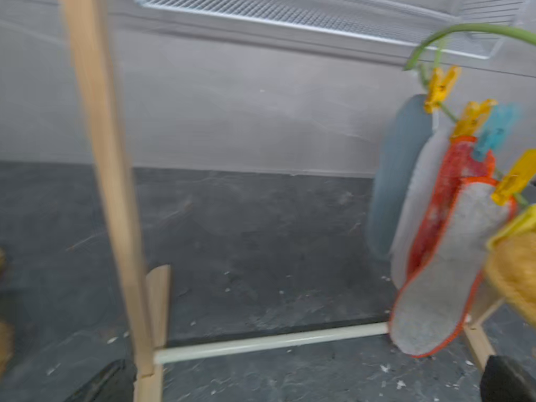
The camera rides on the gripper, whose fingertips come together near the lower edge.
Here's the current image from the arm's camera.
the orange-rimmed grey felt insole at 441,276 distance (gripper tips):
0.323m
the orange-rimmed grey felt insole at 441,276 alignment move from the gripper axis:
right by 0.141m / down by 0.167m
